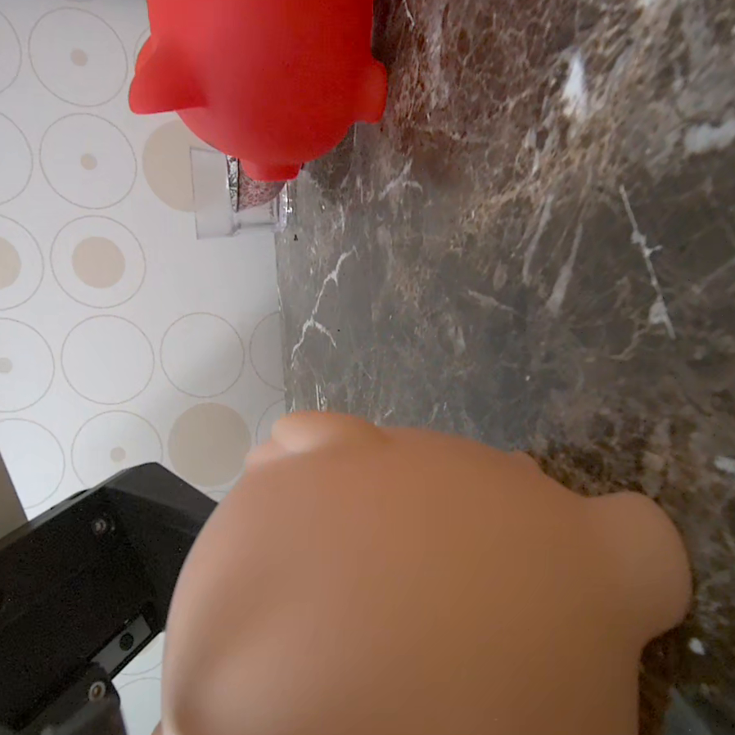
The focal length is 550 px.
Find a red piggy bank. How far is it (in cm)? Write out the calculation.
Position in the image: (266, 42)
Edges: (149, 37), (374, 56)
Apparent size = √((374 - 149)² + (56 - 37)²) = 226 px
Real size ≈ 9.8 cm
Distance = focal length · real size / apparent size = 550 · 9.8 / 226 = 23.8 cm
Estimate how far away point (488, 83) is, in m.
0.173
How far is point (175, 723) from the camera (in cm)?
9.8
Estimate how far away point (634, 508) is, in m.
0.117
